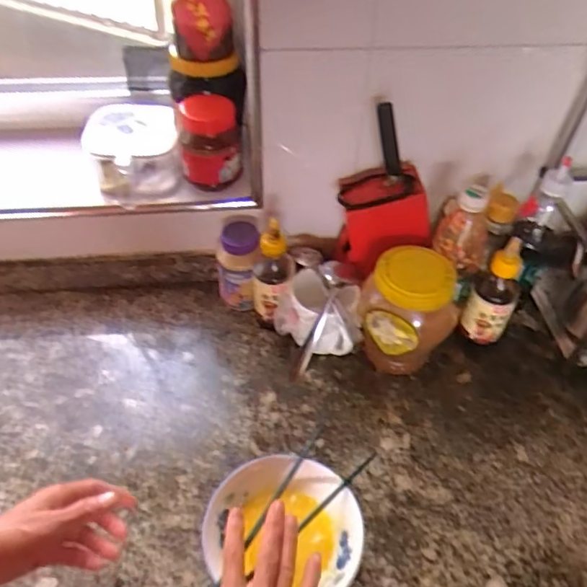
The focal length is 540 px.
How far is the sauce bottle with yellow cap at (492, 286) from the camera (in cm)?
70.9
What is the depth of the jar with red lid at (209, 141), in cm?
77.4
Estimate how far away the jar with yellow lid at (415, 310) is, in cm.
69.4
